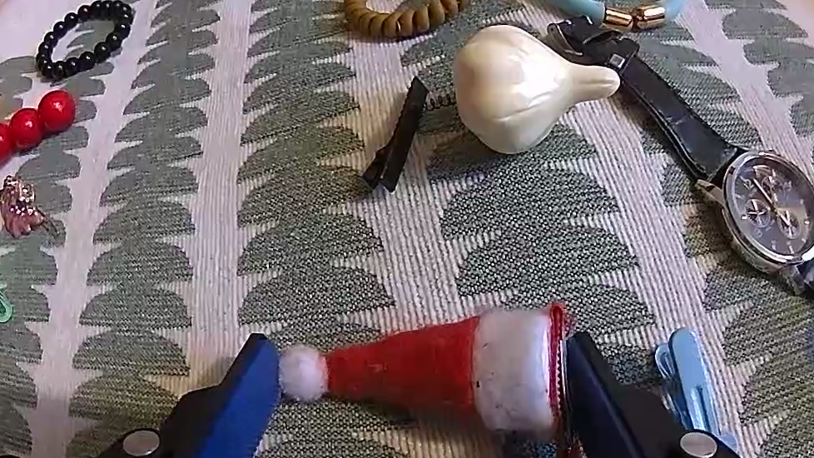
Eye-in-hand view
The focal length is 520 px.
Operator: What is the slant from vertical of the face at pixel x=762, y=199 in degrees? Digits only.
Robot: 84
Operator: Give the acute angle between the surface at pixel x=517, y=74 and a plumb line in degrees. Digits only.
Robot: 57
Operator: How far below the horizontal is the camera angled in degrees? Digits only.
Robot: 59
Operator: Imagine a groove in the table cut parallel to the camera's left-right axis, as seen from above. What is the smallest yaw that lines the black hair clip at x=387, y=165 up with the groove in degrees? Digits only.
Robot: 65
